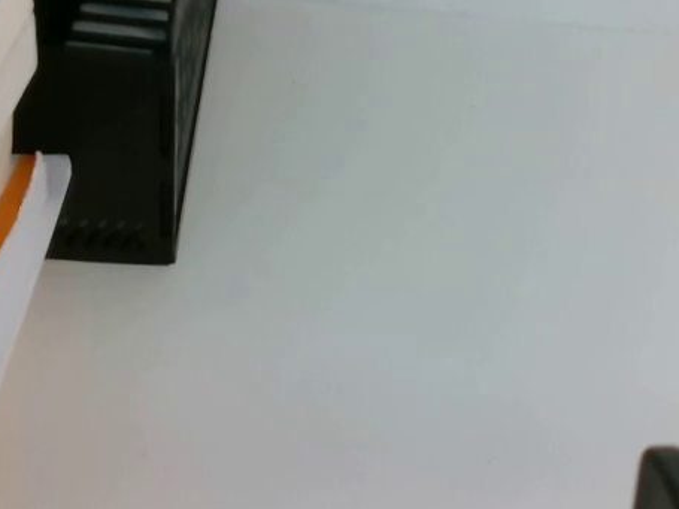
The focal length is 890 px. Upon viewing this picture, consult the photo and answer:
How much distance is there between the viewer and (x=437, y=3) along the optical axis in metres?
0.573

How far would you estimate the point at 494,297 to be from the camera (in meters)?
0.366

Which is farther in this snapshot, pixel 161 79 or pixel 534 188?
pixel 534 188

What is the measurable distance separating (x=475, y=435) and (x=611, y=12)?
1.223 ft

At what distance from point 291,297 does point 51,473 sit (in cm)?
11.3

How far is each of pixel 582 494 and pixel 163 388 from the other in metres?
0.144

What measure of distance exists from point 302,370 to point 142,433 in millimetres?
61

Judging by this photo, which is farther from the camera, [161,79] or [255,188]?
[255,188]

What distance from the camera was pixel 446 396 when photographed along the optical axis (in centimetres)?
32.1

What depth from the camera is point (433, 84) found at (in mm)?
493

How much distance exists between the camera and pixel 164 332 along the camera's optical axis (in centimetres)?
32.3

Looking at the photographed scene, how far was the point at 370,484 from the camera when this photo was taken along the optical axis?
0.941 ft

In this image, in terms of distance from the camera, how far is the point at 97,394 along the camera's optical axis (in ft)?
0.975

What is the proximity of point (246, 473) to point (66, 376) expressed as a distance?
0.233ft

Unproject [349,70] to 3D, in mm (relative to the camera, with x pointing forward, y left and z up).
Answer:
(491, -6, 100)

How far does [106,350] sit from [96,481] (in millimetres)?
55

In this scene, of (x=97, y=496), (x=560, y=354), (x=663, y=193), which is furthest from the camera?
(x=663, y=193)

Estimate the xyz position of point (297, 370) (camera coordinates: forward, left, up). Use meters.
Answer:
(0.319, 0.015, -0.042)

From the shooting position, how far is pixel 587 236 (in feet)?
1.334

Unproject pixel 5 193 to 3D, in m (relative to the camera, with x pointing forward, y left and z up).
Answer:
(0.276, 0.103, 0.019)

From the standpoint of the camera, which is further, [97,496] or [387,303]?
[387,303]

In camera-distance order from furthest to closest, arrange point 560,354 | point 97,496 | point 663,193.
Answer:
point 663,193
point 560,354
point 97,496

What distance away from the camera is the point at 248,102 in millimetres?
453
